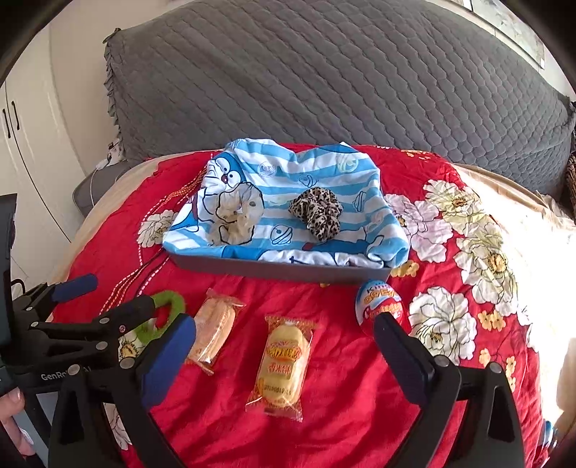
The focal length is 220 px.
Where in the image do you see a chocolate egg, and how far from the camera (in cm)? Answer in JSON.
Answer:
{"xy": [379, 304], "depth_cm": 19.7}

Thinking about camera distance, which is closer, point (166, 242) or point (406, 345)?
point (406, 345)

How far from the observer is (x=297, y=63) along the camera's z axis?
431 mm

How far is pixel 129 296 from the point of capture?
269 millimetres

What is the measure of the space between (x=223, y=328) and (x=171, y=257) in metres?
0.138

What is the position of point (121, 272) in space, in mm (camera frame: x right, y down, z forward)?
(-275, 35, 294)

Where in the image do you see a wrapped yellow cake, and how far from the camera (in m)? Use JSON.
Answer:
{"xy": [282, 364], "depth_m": 0.184}

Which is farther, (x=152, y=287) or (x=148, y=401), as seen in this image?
(x=152, y=287)

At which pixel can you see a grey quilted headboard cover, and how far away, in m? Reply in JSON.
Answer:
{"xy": [324, 79], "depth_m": 0.454}

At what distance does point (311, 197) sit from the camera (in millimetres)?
334

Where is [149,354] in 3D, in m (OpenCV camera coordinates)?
(-0.055, 0.042, 0.070)

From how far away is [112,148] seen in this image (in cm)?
81.7

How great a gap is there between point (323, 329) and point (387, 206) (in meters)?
0.180

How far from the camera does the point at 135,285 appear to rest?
0.281 meters

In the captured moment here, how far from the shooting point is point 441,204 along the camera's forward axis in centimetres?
32.0

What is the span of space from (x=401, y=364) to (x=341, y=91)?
0.629 meters

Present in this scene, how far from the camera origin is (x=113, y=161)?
2.596 feet

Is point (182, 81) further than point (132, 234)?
Yes

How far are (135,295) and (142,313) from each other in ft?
0.647

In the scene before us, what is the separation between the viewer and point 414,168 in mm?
397
